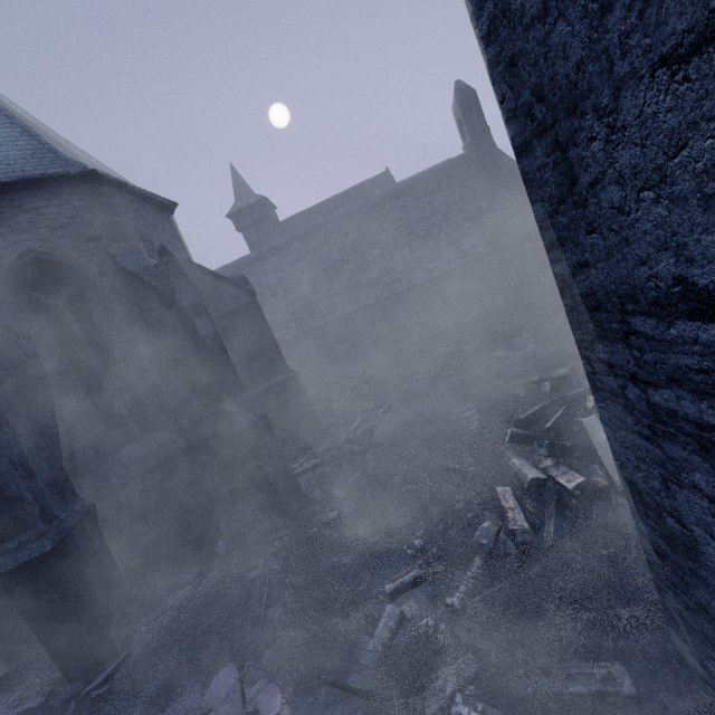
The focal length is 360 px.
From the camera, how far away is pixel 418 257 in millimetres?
19609

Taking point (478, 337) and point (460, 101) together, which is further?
point (460, 101)

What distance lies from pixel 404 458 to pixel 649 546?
5.07 m

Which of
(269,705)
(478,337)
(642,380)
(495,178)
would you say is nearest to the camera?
(642,380)

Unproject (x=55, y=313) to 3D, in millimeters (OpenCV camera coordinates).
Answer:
(-5359, -783, 6340)

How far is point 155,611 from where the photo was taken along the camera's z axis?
5816 millimetres

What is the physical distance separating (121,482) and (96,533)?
808 mm

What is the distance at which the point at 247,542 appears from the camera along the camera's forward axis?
22.0 ft

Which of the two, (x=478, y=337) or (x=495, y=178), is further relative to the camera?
(x=495, y=178)

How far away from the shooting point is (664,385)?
1752 millimetres

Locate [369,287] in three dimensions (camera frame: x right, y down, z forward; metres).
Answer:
(0.64, -3.82, 19.58)

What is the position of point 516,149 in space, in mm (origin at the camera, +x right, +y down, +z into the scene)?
(971, -1270, 2180)

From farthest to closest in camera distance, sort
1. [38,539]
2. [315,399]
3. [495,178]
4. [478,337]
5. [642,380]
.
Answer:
[495,178] > [315,399] > [478,337] > [38,539] > [642,380]

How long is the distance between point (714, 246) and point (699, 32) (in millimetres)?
633

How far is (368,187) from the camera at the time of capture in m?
35.2

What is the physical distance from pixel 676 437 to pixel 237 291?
9.48 meters

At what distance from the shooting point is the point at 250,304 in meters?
9.80

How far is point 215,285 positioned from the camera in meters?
9.42

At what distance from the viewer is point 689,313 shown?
1435 millimetres

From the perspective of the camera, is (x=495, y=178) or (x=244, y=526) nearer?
(x=244, y=526)

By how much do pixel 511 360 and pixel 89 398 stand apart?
1037 centimetres

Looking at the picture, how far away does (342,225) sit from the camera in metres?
23.6

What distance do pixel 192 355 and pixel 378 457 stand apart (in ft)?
14.4
